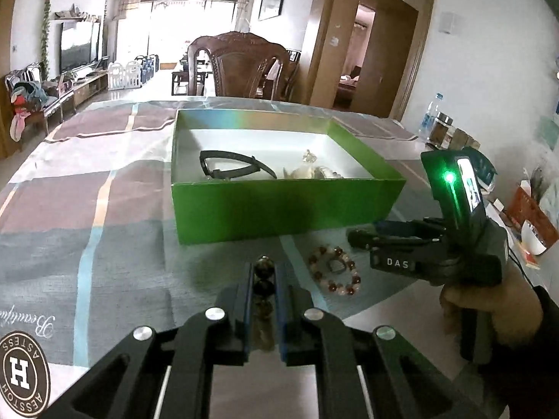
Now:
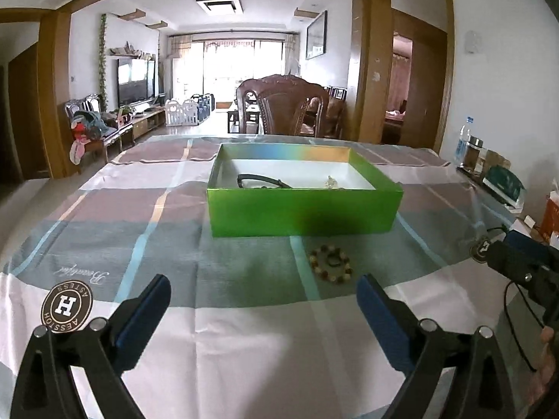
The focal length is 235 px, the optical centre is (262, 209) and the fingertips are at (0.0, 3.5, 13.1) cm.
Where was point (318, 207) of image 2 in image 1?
[311, 199]
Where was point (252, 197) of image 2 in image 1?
[230, 193]
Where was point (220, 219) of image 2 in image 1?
[189, 223]
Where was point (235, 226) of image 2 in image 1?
[209, 229]
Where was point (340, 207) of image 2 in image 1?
[336, 197]
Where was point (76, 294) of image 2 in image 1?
[26, 354]
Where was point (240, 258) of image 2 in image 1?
[223, 276]
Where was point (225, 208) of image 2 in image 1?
[195, 208]
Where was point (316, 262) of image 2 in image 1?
[318, 271]
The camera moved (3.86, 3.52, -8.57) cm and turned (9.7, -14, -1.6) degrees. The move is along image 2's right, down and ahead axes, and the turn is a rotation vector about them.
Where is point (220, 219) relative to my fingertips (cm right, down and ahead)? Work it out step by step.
Same point in image 1: (189, 223)
Lens distortion: small
With the camera's turn undone = (189, 223) rotated by (-9.7, 14, 1.6) degrees = (247, 261)
Parallax in y = 261 − 219 = 42 px
Pixels from centre = 261 − 209 = 52 px
Depth = (focal length × move down − pixels from centre × move ahead) ÷ parallax = (235 × 3.52 − 52 × (-8.57)) ÷ 42 = (827.2 − (-445.64)) ÷ 42 = 1272.84 ÷ 42 = 30.3 cm
Right of the camera ≈ -5.6 cm
Down from the camera ≈ 1.3 cm
Offset = (right, down, depth) − fingertips = (-5.6, 1.3, 30.3) − (0.0, 3.5, 13.1) = (-5.6, -2.2, 17.2) cm
Between the fingers? no
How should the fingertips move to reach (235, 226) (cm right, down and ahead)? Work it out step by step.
Same point in image 1: (209, 229)
Lens distortion: small
With the camera's turn undone = (209, 229) rotated by (-9.7, 14, 1.6) degrees = (266, 269)
Parallax in y = 269 − 226 = 43 px
Pixels from centre = 269 − 209 = 60 px
Depth = (focal length × move down − pixels from centre × move ahead) ÷ parallax = (235 × 3.52 − 60 × (-8.57)) ÷ 43 = (827.2 − (-514.2)) ÷ 43 = 1341.4 ÷ 43 = 31.2 cm
Right of the camera = (x − centre x) × depth ÷ focal length = (235 − 262) × 31.2 ÷ 235 = -3.6 cm
Down from the camera = (y − centre y) × depth ÷ focal length = (226 − 209) × 31.2 ÷ 235 = 2.3 cm
Offset = (right, down, depth) − fingertips = (-3.6, 2.3, 31.2) − (0.0, 3.5, 13.1) = (-3.6, -1.2, 18.1) cm
Between the fingers? no
